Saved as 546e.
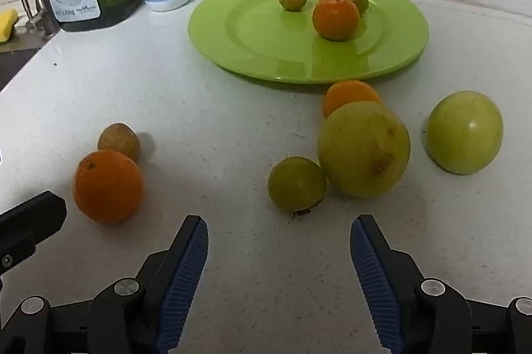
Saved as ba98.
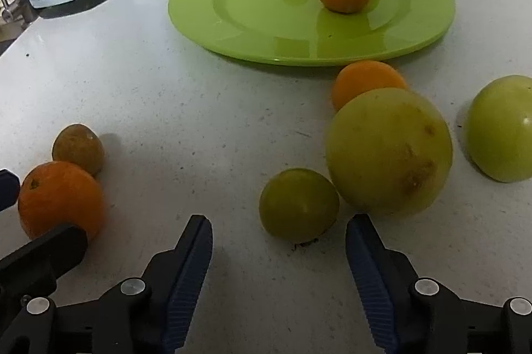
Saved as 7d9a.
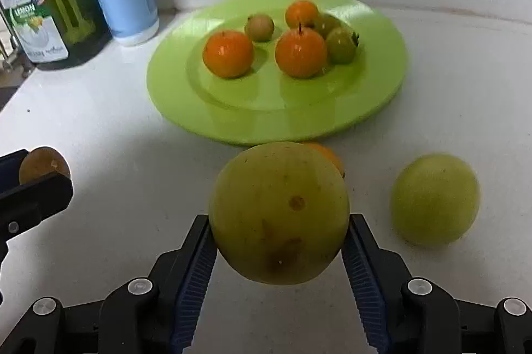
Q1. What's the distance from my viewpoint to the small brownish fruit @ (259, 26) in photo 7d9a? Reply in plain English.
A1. I'd say 29.7 cm.

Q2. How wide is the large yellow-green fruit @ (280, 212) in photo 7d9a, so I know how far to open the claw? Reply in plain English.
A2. 4.5 cm or so.

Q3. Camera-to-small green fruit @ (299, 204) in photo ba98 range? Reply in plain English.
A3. Around 11.5 cm.

